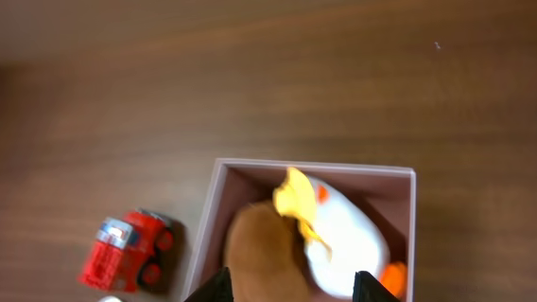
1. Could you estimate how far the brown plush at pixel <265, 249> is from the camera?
283 mm.
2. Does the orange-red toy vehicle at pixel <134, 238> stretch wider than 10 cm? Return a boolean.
False
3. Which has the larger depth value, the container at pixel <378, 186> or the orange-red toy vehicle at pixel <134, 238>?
The orange-red toy vehicle.
